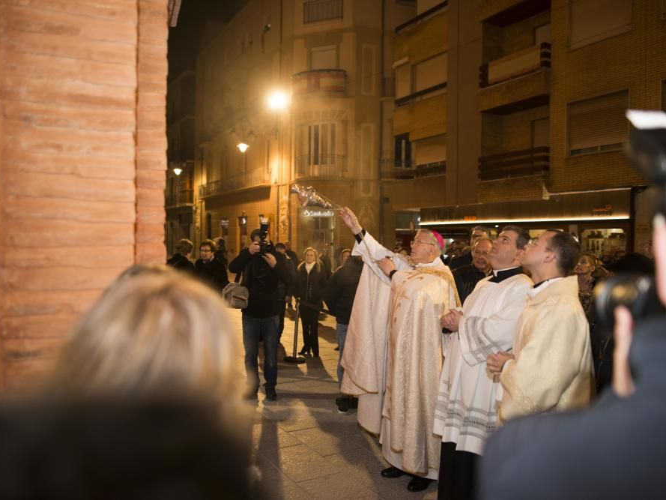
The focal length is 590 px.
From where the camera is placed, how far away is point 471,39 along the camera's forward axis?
2076cm

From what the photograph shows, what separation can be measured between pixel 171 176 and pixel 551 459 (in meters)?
58.4

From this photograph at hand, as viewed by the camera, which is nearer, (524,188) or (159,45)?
(159,45)

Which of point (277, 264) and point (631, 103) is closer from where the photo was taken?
point (277, 264)

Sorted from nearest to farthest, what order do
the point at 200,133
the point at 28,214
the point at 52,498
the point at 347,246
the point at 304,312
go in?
1. the point at 52,498
2. the point at 28,214
3. the point at 304,312
4. the point at 347,246
5. the point at 200,133

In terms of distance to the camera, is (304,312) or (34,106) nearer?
(34,106)

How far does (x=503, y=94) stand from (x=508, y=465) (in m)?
19.9

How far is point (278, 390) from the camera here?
7943 mm

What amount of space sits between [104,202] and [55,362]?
70.0 inches

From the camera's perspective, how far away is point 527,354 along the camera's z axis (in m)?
3.37

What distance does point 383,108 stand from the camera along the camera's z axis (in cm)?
3029

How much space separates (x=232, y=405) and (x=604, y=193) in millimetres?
17222

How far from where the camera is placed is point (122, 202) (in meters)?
2.90

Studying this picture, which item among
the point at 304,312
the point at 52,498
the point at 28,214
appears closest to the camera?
the point at 52,498

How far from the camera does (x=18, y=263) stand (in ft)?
8.97

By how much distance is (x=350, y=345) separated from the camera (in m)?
6.39

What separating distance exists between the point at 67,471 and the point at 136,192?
2.76 m

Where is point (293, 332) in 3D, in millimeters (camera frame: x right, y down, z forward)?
(-857, 1780, 12728)

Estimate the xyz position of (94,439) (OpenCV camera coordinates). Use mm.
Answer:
(-390, 310, 964)

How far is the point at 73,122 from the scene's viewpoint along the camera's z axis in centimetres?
281

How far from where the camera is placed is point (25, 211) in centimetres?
274

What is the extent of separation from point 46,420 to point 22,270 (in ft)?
6.62

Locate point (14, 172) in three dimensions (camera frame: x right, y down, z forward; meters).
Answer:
(-1.47, -0.36, 2.73)
